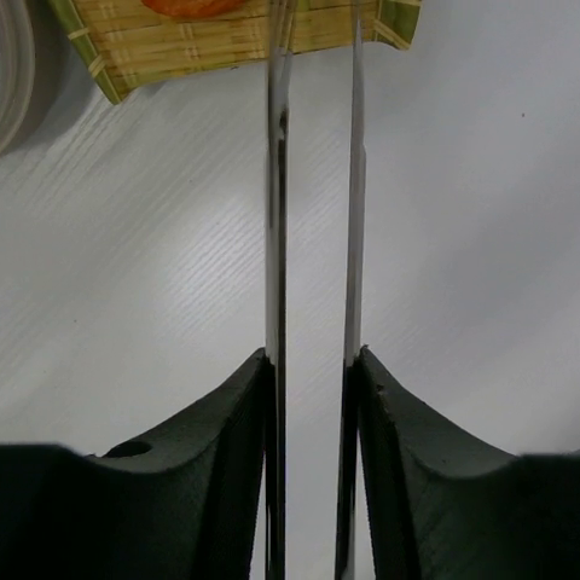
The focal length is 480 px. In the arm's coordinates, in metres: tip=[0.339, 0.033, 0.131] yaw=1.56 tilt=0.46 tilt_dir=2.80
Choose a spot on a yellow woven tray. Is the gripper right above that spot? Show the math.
Yellow woven tray: at (133, 47)
Where the gripper would land: (278, 239)
Gap right in the picture ≈ -0.057 m
Gap up in the picture ≈ 0.090 m
Picture right, in the arm's axes = (cos(yaw), sin(yaw)) = (cos(1.56), sin(1.56)) = (0.011, 1.000)
Picture up, in the arm's axes = (-sin(yaw), cos(yaw)) = (-1.000, 0.011)
Move = gap right × picture right + gap up × picture up = -0.057 × (0.011, 1.000) + 0.090 × (-1.000, 0.011) = (-0.091, -0.056) m
Target = tip + move = (0.339, 0.033) + (-0.091, -0.056) = (0.248, -0.023) m
Length of the move = √((-0.091)² + (-0.056)²) = 0.107 m
Lined up (within 0.02 m)? 0.107 ≥ 0.02, so no
